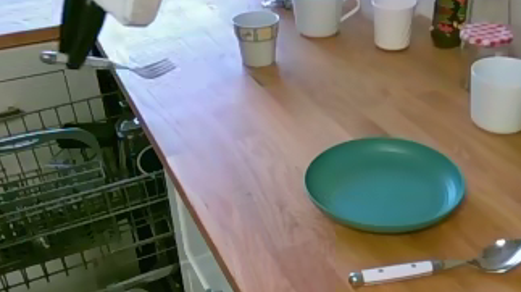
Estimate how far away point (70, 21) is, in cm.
74.7
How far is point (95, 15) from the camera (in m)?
0.734
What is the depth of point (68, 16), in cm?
74.8
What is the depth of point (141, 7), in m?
0.679
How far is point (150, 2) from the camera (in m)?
0.685
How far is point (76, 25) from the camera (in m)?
0.740
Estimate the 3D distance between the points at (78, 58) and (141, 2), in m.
0.144
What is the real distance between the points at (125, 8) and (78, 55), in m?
0.129
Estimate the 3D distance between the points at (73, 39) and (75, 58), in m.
0.026
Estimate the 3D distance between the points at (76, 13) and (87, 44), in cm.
3.7
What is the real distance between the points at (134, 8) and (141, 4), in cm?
0.9
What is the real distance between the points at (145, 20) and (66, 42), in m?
0.134
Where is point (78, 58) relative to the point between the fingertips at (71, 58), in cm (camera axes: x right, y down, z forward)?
1.1, 0.1, -0.7
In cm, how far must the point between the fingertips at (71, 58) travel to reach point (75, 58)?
1.4
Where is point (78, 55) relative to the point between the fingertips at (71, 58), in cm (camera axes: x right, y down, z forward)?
1.2, -0.2, -1.1
